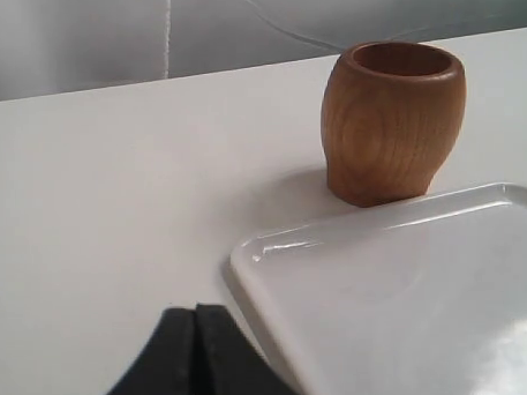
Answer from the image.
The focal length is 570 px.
the mortar width estimate: 9.0 centimeters
the tray observed depth: 33.3 centimeters
